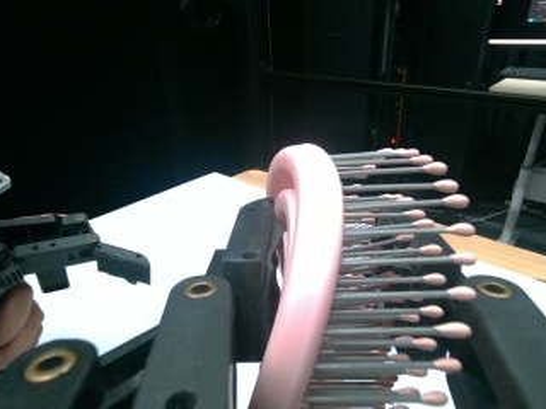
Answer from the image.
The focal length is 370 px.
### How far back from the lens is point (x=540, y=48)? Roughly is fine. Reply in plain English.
Seen from the camera, point (x=540, y=48) lies at a depth of 1.3 m.

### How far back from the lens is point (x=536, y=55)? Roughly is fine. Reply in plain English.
Seen from the camera, point (x=536, y=55) lies at a depth of 1.3 m.

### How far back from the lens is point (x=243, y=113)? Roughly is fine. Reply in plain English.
Seen from the camera, point (x=243, y=113) lies at a depth of 1.6 m.

